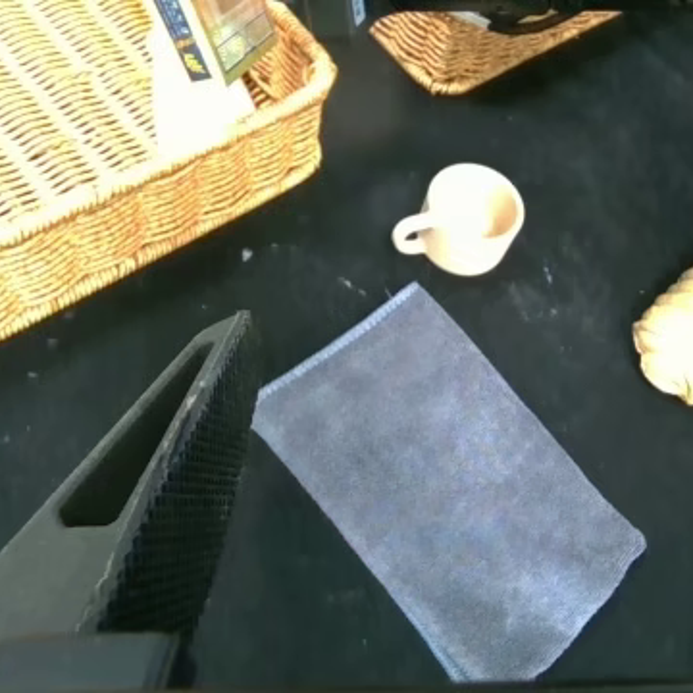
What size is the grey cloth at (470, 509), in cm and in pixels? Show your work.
Actual size ≈ 17.9 cm
Edges: (336, 340), (572, 639)
Size in the image = √((572 - 336)² + (639 - 340)²) = 381 px
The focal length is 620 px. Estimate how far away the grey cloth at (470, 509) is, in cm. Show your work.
Distance = focal length · actual size / size in the image = 620 · 17.9 / 381 = 29.1 cm
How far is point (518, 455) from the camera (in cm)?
31.3
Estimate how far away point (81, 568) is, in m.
0.066
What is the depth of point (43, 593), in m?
0.064
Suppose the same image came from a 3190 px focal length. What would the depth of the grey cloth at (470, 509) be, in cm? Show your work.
Distance = focal length · actual size / size in the image = 3190 · 17.9 / 381 = 149.9 cm
